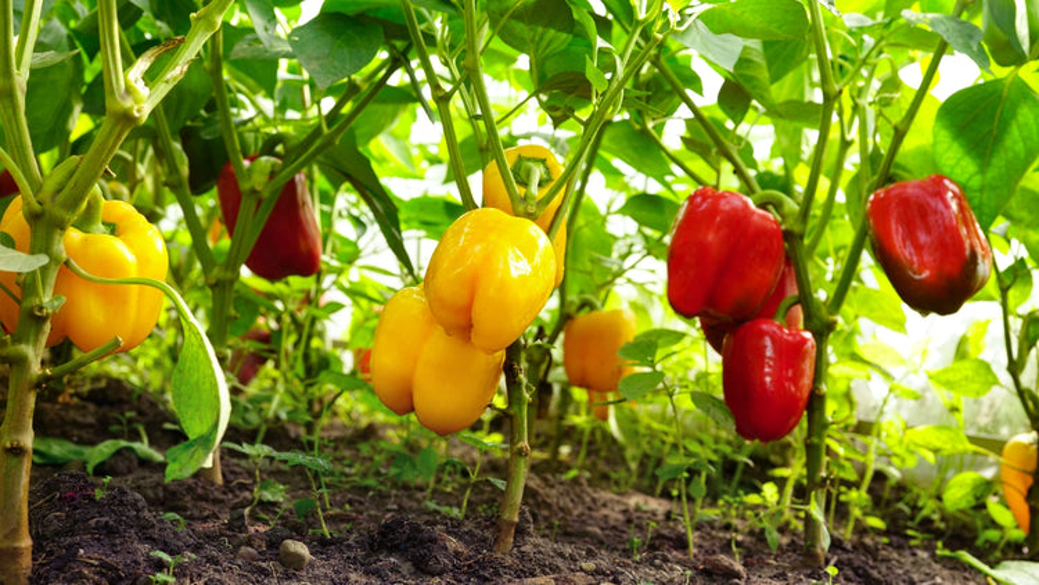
**Question:** Camera distance of the red bell pepper @ (928,243) (cm)? A rough figure will do. Answer in a sentence.
**Answer:** The red bell pepper @ (928,243) lies at roughly 99 centimetres from the camera.

**Question:** how much farther is the ripening pepper @ (430,366) compared to the green leaf @ (197,401)
Report lengths in cm. A rough figure will do. Answer in a sentence.
**Answer:** In this image, the ripening pepper @ (430,366) is behind the green leaf @ (197,401) by roughly 18 centimetres.

**Question:** Tell me how far into the scene the pepper stem @ (529,182) sits, measured from the camera. Report lengths in cm. A rough figure will do. Answer in a sentence.
**Answer:** The camera is separated from the pepper stem @ (529,182) by 92 centimetres.

**Question:** I need the actual distance from the pepper stem @ (529,182) to pixel (1014,279), not the on-screen one. Report lengths in cm. A rough figure will do. Answer in a sentence.
**Answer:** Measured point to point, the pepper stem @ (529,182) and pixel (1014,279) are 46 centimetres apart.

**Question:** From the camera's point of view, how much farther is pixel (1014,279) than pixel (980,103) (cm)? A rough figure will do. Answer in a sentence.
**Answer:** In this image, pixel (1014,279) is behind pixel (980,103) by roughly 15 centimetres.

**Question:** I need to know if the thick green stem @ (514,449) is closer than 67 centimetres to the camera. Return a boolean.
**Answer:** False

**Question:** Check which of pixel (701,302) and pixel (32,193) is farther from the camera. Answer in a sentence.
**Answer:** Between pixel (32,193) and pixel (701,302), the one that lies farther from the camera is pixel (701,302).

**Question:** Kindly provide the distance between the green leaf @ (197,401) and pixel (980,103). Report lengths in cm. A rough figure will do. Tell me briefly.
**Answer:** Straight-line distance, the green leaf @ (197,401) to pixel (980,103): 58 centimetres.

